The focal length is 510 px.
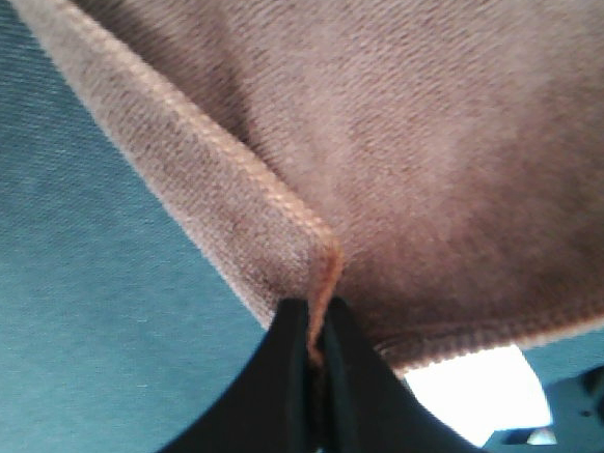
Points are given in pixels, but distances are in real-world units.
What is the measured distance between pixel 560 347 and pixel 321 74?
16.8cm

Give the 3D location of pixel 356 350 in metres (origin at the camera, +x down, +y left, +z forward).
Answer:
(0.022, -0.010, 0.093)

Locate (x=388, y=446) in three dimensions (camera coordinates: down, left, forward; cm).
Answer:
(2.7, -1.1, 6.5)

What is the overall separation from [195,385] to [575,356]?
17.1 cm

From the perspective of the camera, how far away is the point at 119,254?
193mm

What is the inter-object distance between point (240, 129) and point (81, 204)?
0.238 feet

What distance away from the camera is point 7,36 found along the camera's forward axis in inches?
5.63

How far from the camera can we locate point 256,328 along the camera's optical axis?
217 mm

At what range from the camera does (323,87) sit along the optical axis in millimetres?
140

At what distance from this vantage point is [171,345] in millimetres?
225

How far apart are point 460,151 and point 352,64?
0.040 meters

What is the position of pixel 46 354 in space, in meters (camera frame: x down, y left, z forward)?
(0.055, 0.111, 0.228)

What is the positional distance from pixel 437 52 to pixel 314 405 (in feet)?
0.311

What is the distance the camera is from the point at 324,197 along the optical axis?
0.486ft

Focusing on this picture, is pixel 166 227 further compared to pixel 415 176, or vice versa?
pixel 166 227

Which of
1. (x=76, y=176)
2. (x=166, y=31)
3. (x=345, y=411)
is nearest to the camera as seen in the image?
(x=345, y=411)

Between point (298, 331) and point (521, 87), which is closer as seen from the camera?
point (298, 331)

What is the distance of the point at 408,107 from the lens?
0.464ft

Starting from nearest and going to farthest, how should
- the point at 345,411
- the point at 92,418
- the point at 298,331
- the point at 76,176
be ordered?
the point at 345,411 < the point at 298,331 < the point at 76,176 < the point at 92,418

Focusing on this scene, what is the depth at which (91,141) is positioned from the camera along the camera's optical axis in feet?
0.537

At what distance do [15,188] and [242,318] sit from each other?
9.6cm

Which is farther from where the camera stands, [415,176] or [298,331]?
[415,176]

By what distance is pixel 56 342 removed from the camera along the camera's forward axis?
22.4 cm
